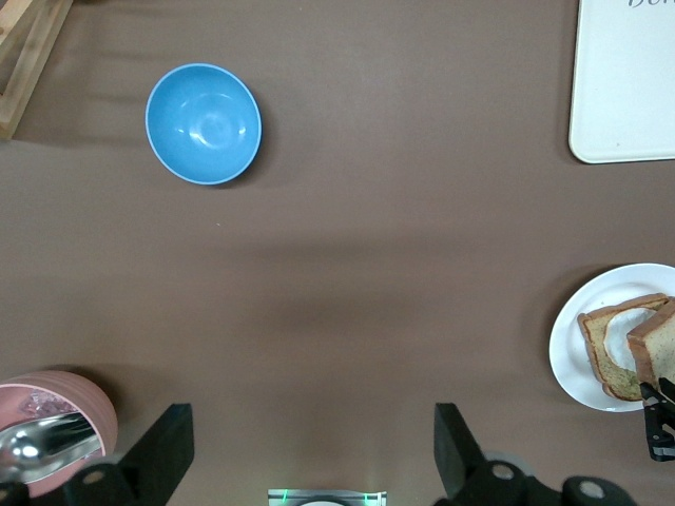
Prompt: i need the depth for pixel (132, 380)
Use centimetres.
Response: 61.8 centimetres.

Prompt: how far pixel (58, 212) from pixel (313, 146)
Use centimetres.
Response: It's about 36.3 centimetres.

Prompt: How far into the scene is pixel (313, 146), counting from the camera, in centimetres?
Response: Pixel (313, 146) sits about 52.9 centimetres away.

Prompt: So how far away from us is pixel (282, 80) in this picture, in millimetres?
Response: Its depth is about 510 millimetres.

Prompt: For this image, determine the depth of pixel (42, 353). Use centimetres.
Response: Maybe 61.0 centimetres.

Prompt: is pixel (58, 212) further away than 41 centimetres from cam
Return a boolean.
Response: true

